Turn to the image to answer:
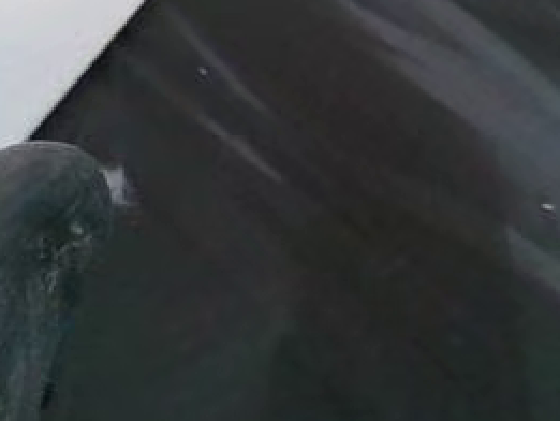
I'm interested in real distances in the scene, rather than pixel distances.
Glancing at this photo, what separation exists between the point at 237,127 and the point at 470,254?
0.06m

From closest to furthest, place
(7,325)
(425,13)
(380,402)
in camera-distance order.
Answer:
(7,325), (380,402), (425,13)

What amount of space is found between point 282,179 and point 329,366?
0.143ft

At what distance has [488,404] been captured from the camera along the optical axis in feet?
0.42

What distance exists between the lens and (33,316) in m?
0.08

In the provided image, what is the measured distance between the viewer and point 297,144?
175 millimetres

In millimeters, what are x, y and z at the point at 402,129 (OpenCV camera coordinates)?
(25, -17, 176)

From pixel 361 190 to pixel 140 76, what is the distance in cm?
6.3

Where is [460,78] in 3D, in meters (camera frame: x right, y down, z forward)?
(0.040, -0.029, 0.186)

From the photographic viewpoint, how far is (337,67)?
19.2 centimetres

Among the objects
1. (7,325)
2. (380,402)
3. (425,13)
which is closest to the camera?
(7,325)

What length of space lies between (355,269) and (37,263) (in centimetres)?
8.0

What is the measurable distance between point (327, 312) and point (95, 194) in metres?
0.06

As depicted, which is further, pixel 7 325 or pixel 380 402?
pixel 380 402

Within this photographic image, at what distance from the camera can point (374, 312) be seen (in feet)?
0.47

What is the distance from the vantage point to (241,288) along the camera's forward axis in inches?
5.89

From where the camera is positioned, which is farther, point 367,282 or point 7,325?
point 367,282

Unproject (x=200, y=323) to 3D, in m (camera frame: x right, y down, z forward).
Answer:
(-0.013, 0.018, 0.145)

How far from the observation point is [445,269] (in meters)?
0.15

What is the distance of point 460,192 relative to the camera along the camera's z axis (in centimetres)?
16.1

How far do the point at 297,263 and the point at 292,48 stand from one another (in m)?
0.07

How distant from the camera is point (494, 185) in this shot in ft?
0.53
